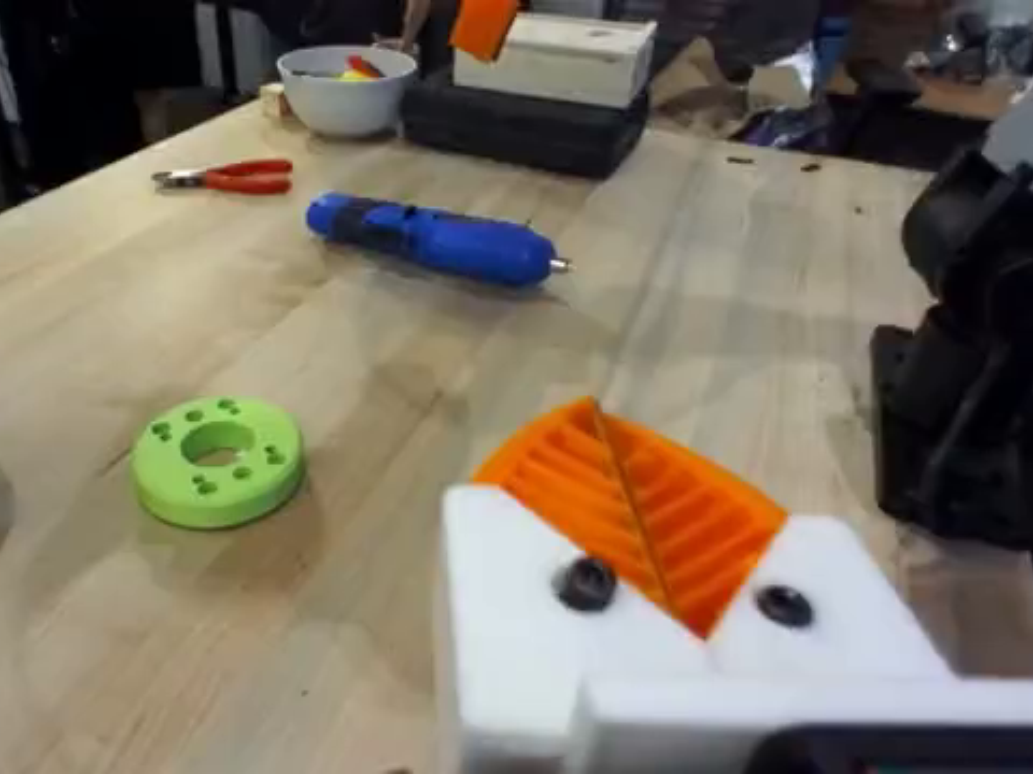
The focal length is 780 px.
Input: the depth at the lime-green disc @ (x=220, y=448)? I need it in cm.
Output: 43.2
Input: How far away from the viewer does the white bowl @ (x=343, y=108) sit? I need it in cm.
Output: 82.6
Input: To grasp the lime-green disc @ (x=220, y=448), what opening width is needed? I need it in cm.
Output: 8.6
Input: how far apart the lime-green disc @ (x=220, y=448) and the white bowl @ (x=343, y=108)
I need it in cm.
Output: 51.7
